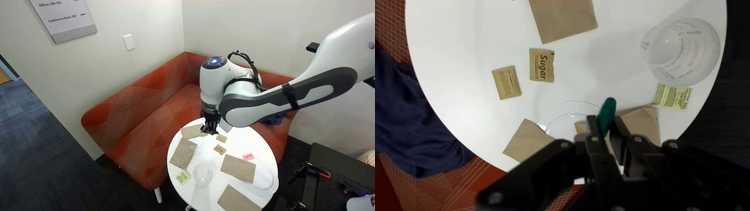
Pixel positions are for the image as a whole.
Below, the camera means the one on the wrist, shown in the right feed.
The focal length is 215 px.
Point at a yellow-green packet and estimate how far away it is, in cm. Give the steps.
Pixel: (672, 96)
Edge pixels: (655, 94), (689, 99)
Apparent span = √((689 - 655)² + (99 - 94)²) = 34 px
True span ≈ 6.5 cm
Depth = focal length · true span / apparent span = 215 · 6.5 / 34 = 41.1 cm
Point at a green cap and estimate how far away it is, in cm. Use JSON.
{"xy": [608, 108], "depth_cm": 16.2}
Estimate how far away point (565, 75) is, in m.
0.427
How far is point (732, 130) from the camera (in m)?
1.204
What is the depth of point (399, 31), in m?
0.734
